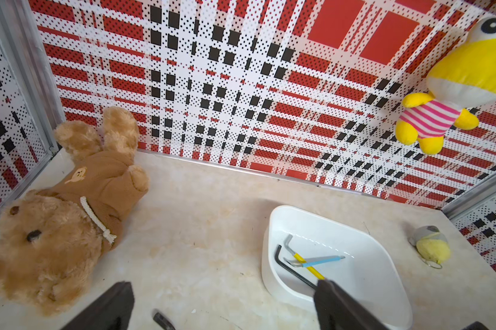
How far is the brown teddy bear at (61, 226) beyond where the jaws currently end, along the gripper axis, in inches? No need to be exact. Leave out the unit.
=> 5
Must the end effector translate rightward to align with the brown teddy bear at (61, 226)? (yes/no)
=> no
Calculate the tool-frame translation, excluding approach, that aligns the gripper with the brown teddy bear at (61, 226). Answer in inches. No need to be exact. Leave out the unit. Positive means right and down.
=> -8, 3
